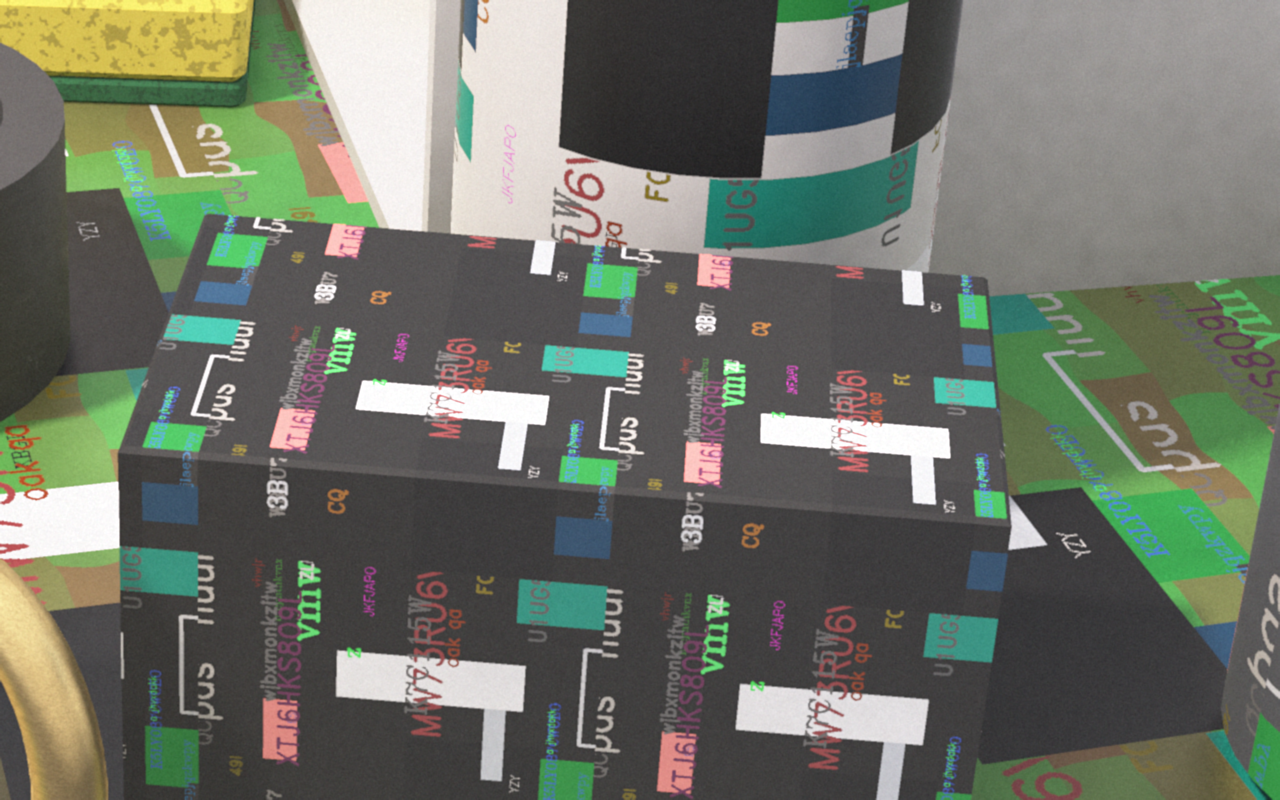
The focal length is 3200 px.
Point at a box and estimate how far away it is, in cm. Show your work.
Pixel: (557, 524)
Edge pixels: (119, 506), (1009, 506)
Size in the image = 1009 − 119 = 890 px
Real size ≈ 12.6 cm
Distance from the camera = focal length × real size / size in the image = 3200 × 12.6 / 890 = 45.3 cm
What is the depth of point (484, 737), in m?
0.47
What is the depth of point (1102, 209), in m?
0.67
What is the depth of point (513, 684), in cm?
46.7
